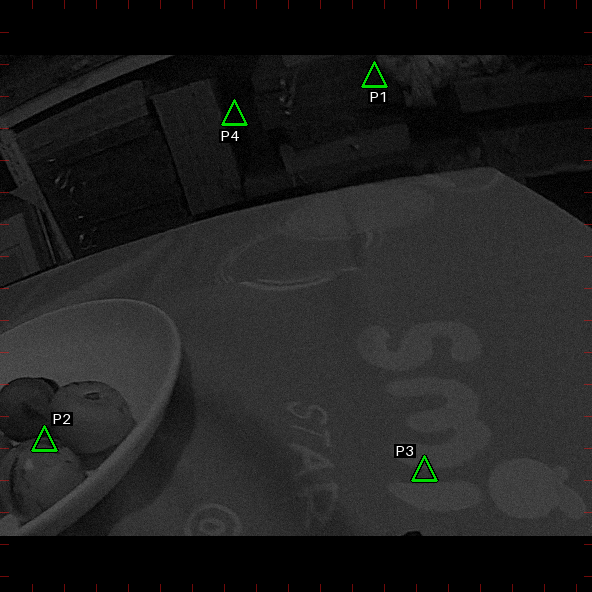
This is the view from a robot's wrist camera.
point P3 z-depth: 20 centimeters
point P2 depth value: 22 centimeters
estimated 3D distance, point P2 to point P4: 130 centimeters
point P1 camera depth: 121 centimeters
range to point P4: 136 centimeters
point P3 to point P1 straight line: 122 centimeters
